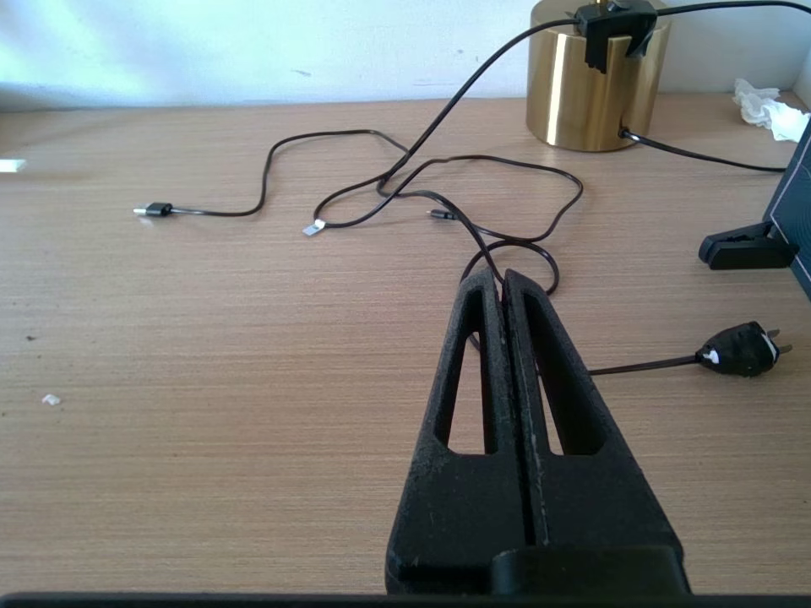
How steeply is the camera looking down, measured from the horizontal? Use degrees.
47°
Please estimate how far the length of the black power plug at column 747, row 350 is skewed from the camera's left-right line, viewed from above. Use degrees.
12°
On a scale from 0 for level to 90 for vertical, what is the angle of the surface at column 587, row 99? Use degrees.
90°
